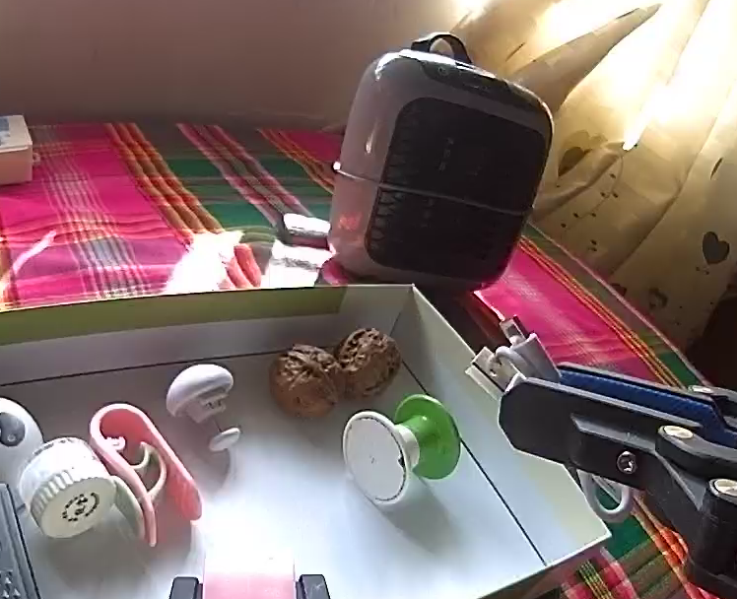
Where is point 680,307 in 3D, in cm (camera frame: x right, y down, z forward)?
(50.9, -1.3, 90.2)

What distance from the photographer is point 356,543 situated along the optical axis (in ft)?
0.65

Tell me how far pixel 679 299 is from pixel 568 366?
0.85 meters

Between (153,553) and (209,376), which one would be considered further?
(209,376)

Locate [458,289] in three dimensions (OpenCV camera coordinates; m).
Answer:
(0.054, -0.007, 0.365)

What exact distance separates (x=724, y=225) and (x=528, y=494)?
31.18 inches

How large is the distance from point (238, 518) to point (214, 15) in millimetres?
459

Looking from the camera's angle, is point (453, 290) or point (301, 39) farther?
point (301, 39)

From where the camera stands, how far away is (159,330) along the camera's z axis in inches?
8.85

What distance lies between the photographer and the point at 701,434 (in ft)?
0.47

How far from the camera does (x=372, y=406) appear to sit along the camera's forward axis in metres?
0.26

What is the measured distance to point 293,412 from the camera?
0.761 ft

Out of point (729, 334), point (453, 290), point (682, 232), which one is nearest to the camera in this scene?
point (453, 290)

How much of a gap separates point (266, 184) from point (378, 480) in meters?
0.28

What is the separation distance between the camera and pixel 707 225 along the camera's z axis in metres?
0.82

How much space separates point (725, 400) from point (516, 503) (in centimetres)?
10.9

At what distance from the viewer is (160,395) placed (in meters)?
0.22

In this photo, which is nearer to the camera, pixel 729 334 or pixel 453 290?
pixel 453 290

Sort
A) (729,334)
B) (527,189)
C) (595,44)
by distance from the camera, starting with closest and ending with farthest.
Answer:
(527,189), (595,44), (729,334)

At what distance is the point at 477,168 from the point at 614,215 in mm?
517

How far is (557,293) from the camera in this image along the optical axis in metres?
0.45

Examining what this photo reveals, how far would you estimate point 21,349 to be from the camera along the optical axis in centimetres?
19.4

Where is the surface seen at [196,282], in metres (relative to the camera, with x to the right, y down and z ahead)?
(-0.085, -0.010, 0.297)
